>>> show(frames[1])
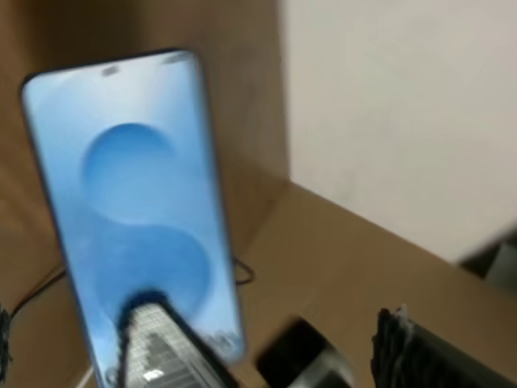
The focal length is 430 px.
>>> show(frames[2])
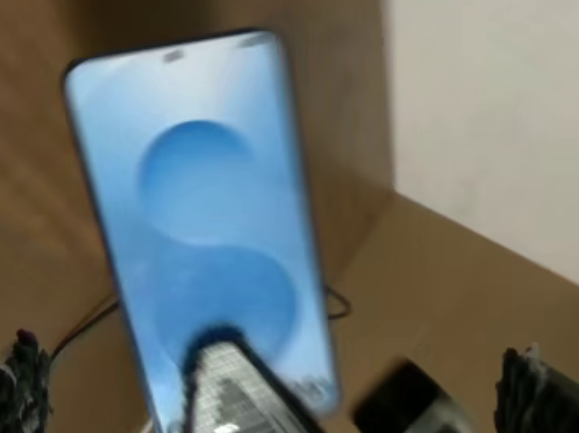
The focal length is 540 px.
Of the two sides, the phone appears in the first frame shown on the left.
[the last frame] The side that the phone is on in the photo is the left.
